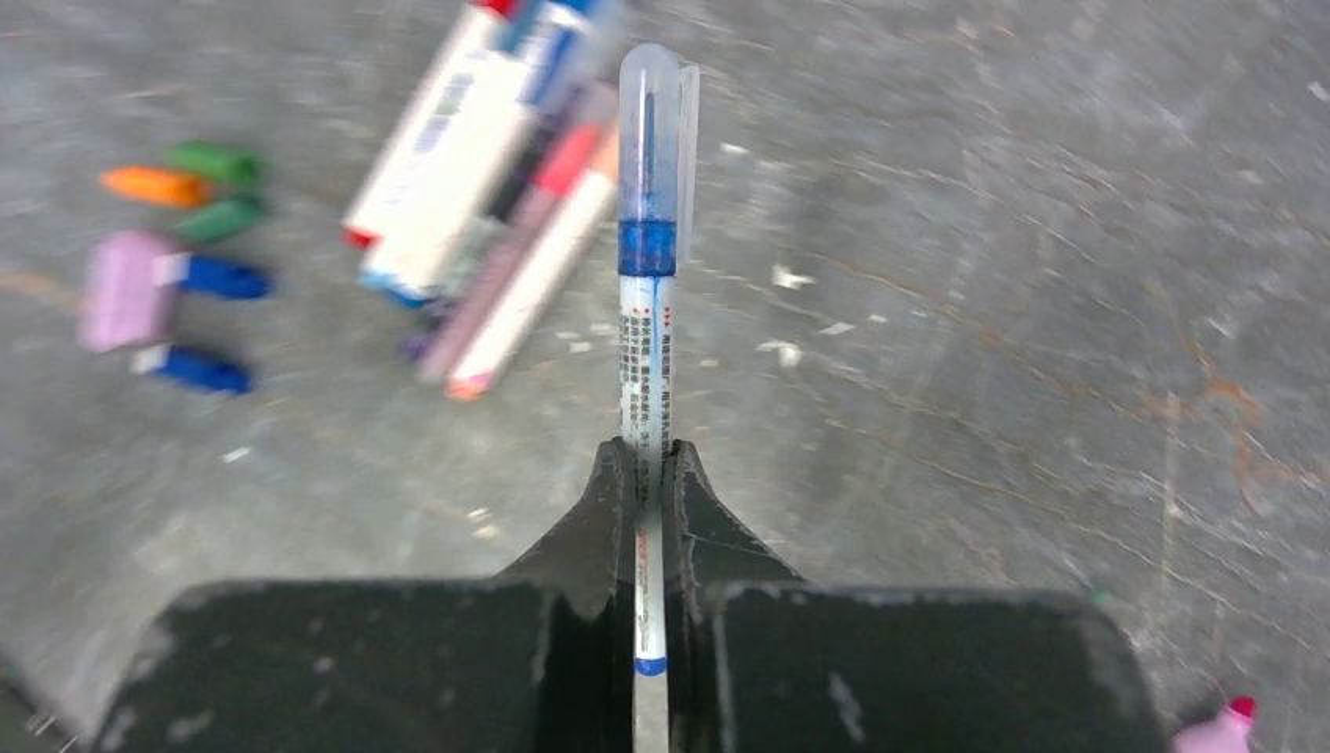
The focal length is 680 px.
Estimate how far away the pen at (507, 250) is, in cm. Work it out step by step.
Physical size: about 12.3 cm
Endpoints: (423, 381), (612, 91)
Size in pixels = sqrt((612 - 423)^2 + (381 - 91)^2) = 346 px
Depth = focal length * physical size / size in pixels = 680 * 12.3 / 346 = 24.2 cm
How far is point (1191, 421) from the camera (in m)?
0.205
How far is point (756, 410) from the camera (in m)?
0.229
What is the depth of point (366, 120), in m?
0.245
